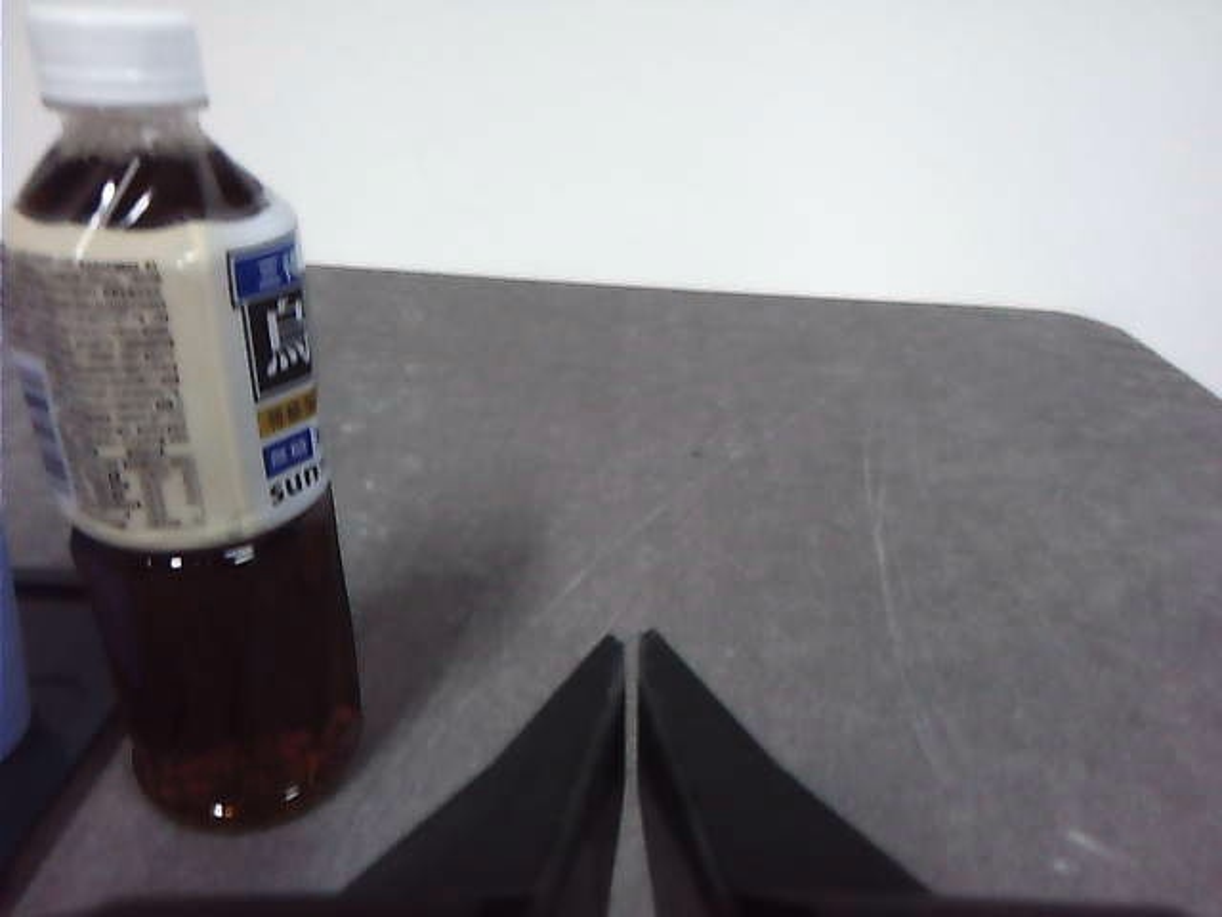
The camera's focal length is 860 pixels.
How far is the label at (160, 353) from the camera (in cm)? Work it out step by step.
Physical size ≈ 7.0 cm
Edges: (145, 232), (185, 547)
Size in pixels = √((185 - 145)² + (547 - 232)²) = 318 px
Depth = focal length × physical size / size in pixels = 860 × 7.0 / 318 = 18.9 cm
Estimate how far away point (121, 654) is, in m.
0.219
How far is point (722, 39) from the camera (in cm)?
61.9
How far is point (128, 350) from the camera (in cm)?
17.5
